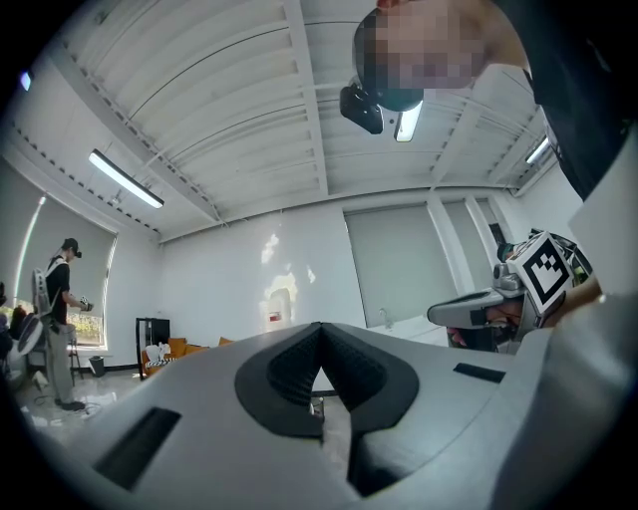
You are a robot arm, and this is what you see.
Distance from the spot at pixel (292, 192) to the spot at pixel (226, 206), in metres? A rough figure will do. Format: JSON
Answer:
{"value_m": 1.2}
Let me check the distance from the spot at pixel (343, 251) to the spot at pixel (397, 308). Report lengths in metres. A rough figure will do. Format: JSON
Answer:
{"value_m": 1.1}
Find the real distance, not the image one, between the spot at pixel (384, 212) and the spot at pixel (210, 257). Report lengths in metres. A rough figure will do. Format: JSON
Answer:
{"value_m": 3.1}
